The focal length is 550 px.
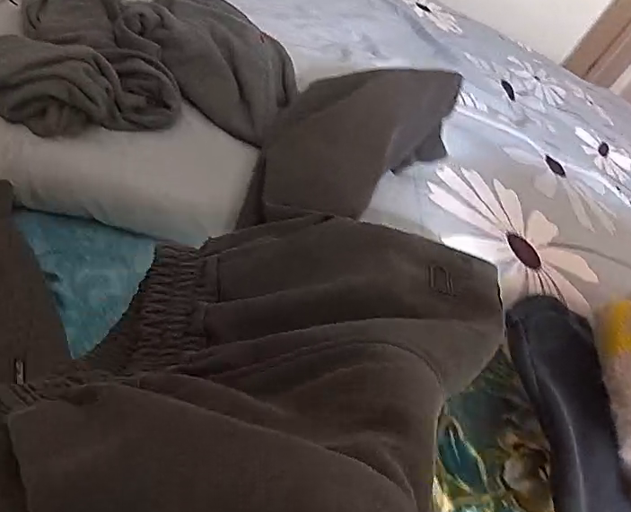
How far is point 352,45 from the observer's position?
76.3 centimetres

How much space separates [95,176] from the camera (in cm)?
39.6

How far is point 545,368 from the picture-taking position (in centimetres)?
39.1

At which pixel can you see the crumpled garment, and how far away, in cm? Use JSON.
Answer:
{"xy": [83, 65], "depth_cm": 39.4}

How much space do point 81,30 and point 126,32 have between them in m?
0.05

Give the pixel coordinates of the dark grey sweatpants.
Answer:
(237, 420)

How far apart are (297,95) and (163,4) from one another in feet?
0.58

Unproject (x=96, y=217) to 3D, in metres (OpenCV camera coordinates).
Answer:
(-0.169, -0.036, 0.407)

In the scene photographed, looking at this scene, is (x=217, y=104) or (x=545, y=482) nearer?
(x=545, y=482)

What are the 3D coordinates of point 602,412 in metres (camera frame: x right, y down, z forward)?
(0.211, 0.108, 0.355)

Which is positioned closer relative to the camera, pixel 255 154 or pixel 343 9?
pixel 255 154

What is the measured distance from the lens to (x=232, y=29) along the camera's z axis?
52.5 cm

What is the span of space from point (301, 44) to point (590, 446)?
59.4 centimetres

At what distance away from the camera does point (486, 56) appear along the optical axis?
3.289 ft

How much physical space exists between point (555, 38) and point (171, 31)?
1.40m

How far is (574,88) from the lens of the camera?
1159 millimetres

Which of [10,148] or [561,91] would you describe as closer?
[10,148]

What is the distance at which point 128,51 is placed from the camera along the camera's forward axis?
44.2 cm

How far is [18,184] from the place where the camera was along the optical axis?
1.259 ft
